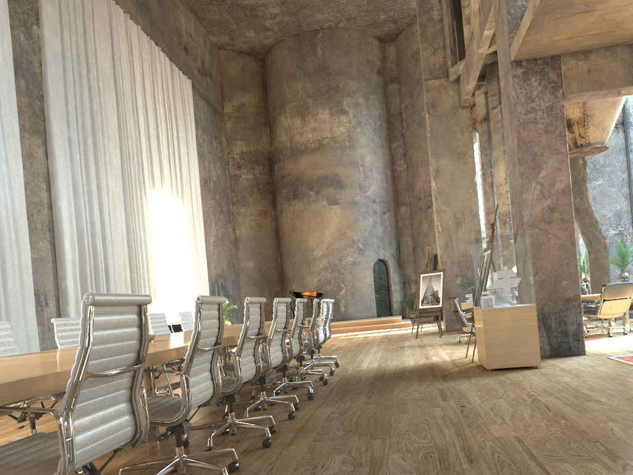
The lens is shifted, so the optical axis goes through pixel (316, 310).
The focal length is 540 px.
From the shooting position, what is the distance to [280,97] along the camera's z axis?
71.2ft

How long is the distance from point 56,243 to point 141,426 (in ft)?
30.1

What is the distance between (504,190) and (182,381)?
39.0 ft

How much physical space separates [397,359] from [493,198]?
8.03 m

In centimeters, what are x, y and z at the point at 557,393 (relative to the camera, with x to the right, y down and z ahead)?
(206, 70, 465)

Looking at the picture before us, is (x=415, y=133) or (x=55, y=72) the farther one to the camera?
(x=415, y=133)

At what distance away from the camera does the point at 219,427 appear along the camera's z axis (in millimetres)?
3861

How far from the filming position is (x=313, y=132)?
826 inches

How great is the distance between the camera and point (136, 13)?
14603 mm

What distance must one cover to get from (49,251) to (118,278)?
85.7 inches

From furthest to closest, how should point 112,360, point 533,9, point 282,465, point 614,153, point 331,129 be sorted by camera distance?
point 331,129 > point 614,153 > point 533,9 > point 282,465 > point 112,360

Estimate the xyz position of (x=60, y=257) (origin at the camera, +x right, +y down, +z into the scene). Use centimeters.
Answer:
(-479, -100, 1018)

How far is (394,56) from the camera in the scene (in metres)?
22.4

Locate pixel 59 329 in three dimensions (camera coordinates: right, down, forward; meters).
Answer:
(-2.22, 0.16, 4.69)

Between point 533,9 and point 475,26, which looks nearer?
point 533,9

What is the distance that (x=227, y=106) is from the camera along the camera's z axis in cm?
2179

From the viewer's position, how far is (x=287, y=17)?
19820 mm

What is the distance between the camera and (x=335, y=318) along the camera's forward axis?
2095 centimetres

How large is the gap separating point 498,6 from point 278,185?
15.6 metres

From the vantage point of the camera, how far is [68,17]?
10.9 metres

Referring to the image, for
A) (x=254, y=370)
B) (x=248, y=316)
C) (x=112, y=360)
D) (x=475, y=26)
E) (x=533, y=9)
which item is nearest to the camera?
(x=112, y=360)

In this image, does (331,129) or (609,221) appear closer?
(609,221)

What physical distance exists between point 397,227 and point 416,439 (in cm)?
1943
